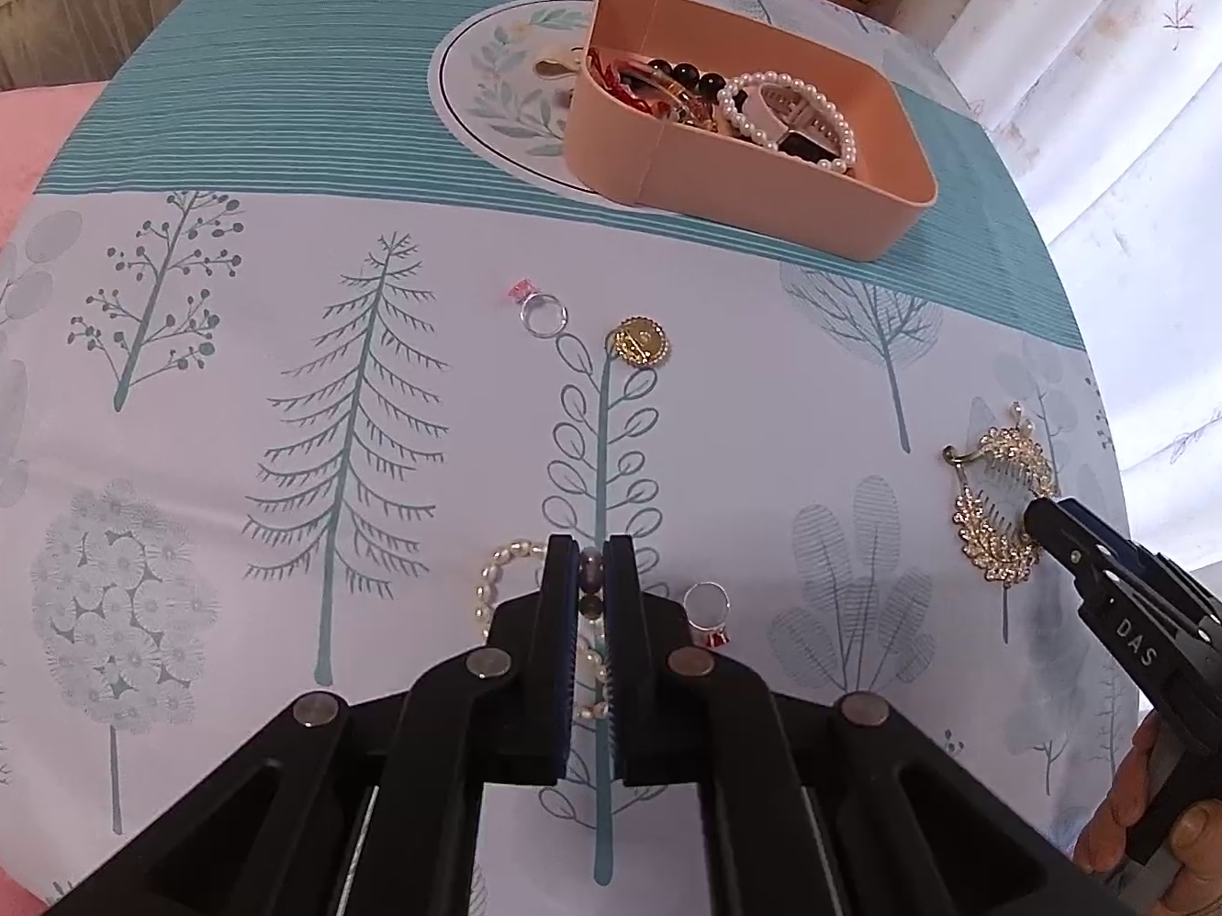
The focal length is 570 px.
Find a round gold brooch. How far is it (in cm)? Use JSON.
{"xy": [640, 344], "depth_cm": 20.3}
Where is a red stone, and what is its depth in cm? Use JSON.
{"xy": [709, 615], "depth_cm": 17.2}
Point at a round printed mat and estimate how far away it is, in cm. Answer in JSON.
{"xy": [498, 87], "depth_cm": 25.5}
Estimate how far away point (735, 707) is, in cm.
6.7
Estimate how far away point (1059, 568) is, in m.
0.21
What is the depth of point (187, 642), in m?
0.14
